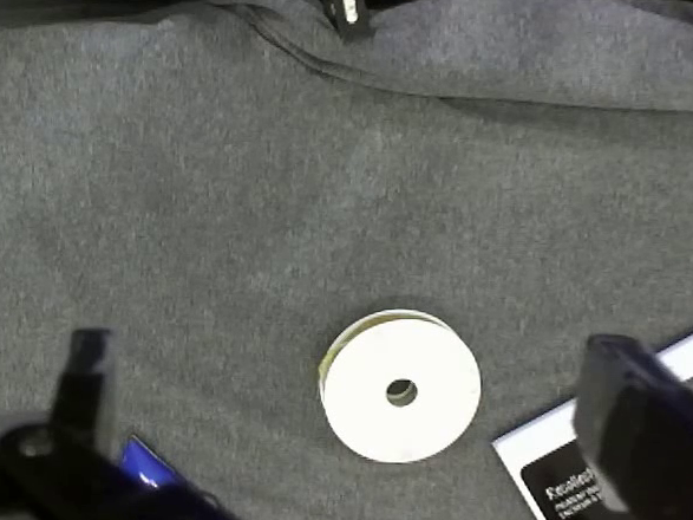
<question>Give me the range from the camera to the point at [485, 384]. Report lengths in meters.</question>
<answer>0.610</answer>
<question>So how far away from us is the point at [401, 131] in this picture? Report lengths in meters.</question>
<answer>0.553</answer>
<question>I need to know which of the point at [339, 65] and the point at [512, 423] is farther from the camera.</question>
<answer>point at [512, 423]</answer>
<question>What's the depth to the point at [194, 221]? Report lengths in meters.</question>
<answer>0.547</answer>
<question>Estimate the distance from the camera to the point at [527, 324]. Report lengths in meters.</question>
<answer>0.602</answer>
